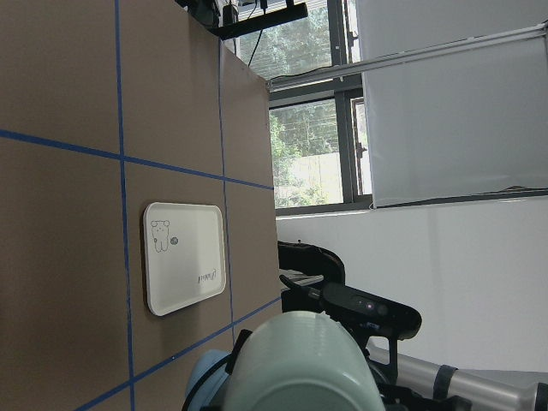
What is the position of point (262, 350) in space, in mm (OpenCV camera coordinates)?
(-7, 82, 226)

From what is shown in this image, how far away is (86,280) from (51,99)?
0.279 metres

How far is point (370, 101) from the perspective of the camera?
8.599ft

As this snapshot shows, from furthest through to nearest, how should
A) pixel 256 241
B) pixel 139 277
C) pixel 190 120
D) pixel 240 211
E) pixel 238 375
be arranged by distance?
pixel 256 241, pixel 240 211, pixel 190 120, pixel 139 277, pixel 238 375

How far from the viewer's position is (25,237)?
1.745ft

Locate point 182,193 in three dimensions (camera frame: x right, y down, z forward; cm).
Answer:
(-20.6, -3.0, 89.7)

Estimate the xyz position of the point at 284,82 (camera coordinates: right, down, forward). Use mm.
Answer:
(39, -452, 1441)

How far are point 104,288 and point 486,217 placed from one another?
2156mm

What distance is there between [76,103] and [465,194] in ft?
7.618

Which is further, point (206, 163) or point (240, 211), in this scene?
point (240, 211)

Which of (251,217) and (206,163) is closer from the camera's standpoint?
(206,163)

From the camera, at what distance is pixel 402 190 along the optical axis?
254.6 centimetres

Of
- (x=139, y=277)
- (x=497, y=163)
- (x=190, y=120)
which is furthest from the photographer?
(x=497, y=163)

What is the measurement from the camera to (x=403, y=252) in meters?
2.373

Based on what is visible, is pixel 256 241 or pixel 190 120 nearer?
pixel 190 120

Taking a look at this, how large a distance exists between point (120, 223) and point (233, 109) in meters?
0.592

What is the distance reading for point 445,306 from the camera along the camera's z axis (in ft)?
7.522

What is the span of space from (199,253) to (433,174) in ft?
6.443

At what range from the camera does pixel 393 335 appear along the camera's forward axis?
0.356 meters

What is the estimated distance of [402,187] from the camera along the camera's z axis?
2548 mm

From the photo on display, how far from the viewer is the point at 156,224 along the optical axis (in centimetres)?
79.4

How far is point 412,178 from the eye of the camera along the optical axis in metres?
2.527

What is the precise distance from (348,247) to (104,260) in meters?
1.974
